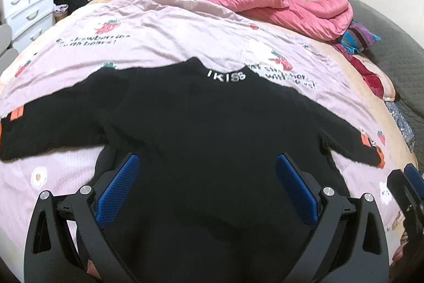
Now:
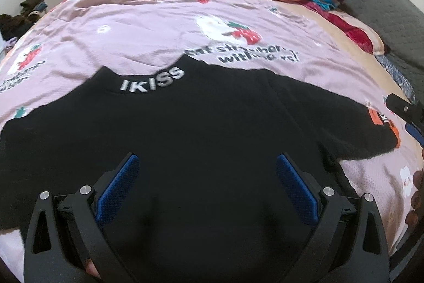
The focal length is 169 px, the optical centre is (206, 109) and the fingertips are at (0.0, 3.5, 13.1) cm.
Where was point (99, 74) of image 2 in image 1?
[191, 61]
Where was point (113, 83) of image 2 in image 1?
[203, 69]
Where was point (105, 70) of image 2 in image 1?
[195, 59]
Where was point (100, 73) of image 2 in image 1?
[192, 60]
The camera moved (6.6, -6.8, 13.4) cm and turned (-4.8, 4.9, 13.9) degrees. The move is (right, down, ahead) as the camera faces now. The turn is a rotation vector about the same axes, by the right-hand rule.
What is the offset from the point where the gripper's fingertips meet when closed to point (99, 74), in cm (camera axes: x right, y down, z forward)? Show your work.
Same point in image 1: (191, 61)
Lens distortion: too large to triangulate
Depth by eye ≈ 20.3 cm
Right of the camera ≈ -15.3 cm
Down from the camera ≈ -4.9 cm
From the fingertips = (right, down, depth) − fingertips = (-15.3, -4.9, 20.3) − (0.0, 3.5, 13.1) = (-15.3, -8.4, 7.2) cm
Between the fingers? no
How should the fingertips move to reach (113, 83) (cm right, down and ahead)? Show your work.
Same point in image 1: (203, 69)
Lens distortion: too large to triangulate
Depth by eye ≈ 20.6 cm
Right of the camera ≈ -12.8 cm
Down from the camera ≈ -3.5 cm
From the fingertips = (right, down, depth) − fingertips = (-12.8, -3.5, 20.6) − (0.0, 3.5, 13.1) = (-12.8, -7.0, 7.5) cm
Between the fingers? no
